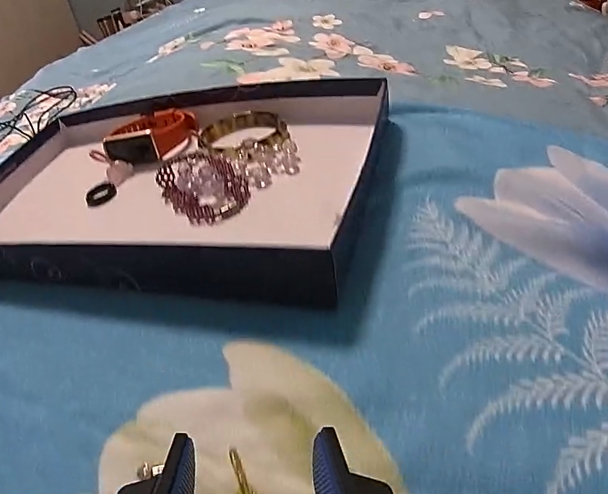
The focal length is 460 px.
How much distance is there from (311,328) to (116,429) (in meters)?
0.085

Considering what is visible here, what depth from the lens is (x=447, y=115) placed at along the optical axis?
0.980ft

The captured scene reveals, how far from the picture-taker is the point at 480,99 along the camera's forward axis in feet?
1.709

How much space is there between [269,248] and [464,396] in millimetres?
87

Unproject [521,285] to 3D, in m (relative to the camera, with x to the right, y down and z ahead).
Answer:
(0.093, 0.013, 0.181)

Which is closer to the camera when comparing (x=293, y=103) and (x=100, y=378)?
(x=100, y=378)

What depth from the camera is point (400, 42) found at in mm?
792

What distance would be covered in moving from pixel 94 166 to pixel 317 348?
26.1cm

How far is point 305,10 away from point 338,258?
925mm

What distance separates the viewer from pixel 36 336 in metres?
0.198

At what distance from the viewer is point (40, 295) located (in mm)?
223

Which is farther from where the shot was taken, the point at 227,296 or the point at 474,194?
the point at 474,194

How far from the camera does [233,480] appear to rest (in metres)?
0.131

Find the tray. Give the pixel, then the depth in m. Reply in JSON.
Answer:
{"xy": [136, 272], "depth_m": 0.200}

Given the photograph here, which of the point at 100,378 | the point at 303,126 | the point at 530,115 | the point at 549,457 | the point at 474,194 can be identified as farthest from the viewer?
the point at 530,115

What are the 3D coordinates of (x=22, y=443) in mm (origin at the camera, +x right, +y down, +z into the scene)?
(-114, 76, 150)

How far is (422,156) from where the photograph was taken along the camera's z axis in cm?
26.6

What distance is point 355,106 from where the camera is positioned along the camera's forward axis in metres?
0.310
